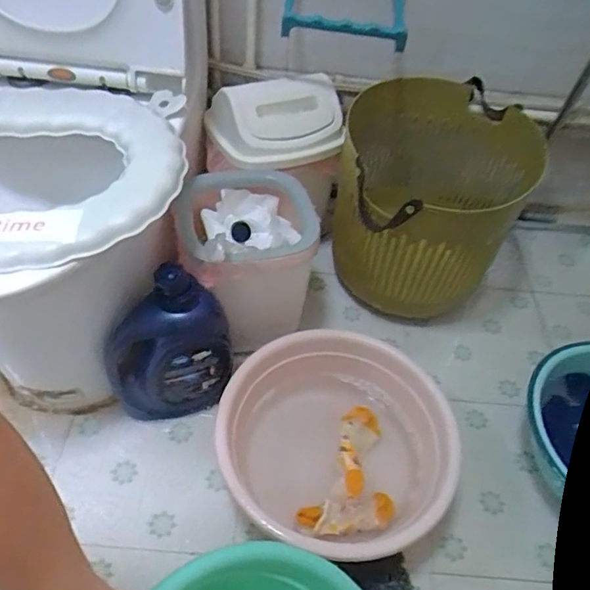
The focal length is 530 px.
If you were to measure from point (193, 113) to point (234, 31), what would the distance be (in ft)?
0.620

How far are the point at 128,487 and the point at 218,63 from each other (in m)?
0.835

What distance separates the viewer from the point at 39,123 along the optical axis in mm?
769

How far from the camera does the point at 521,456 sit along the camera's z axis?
0.909 metres

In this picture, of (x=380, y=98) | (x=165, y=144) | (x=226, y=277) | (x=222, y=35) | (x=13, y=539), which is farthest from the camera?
(x=380, y=98)

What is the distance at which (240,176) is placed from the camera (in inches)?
38.12

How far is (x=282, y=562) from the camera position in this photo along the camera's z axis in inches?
23.09

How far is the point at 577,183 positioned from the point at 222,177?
93.5 cm

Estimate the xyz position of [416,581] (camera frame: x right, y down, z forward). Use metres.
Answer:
(0.178, 0.422, 0.777)

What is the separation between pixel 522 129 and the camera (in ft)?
3.521

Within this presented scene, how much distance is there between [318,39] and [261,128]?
0.244 meters

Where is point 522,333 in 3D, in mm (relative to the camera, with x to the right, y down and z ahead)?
(479, 81, 1111)

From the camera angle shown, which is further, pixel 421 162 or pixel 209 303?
pixel 421 162

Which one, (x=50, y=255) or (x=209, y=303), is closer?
(x=50, y=255)

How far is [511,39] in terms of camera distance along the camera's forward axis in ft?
3.563

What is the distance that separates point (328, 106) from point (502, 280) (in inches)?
22.32

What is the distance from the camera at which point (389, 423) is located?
88.4cm

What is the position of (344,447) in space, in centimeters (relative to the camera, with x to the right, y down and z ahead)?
(8.0, 24.6, 85.2)

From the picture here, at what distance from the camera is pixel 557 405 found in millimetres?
916

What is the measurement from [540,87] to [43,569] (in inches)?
47.91

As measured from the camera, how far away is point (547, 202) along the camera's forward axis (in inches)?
55.43

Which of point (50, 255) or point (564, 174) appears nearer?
point (50, 255)

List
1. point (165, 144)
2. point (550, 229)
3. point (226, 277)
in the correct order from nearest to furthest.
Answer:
point (165, 144) → point (226, 277) → point (550, 229)
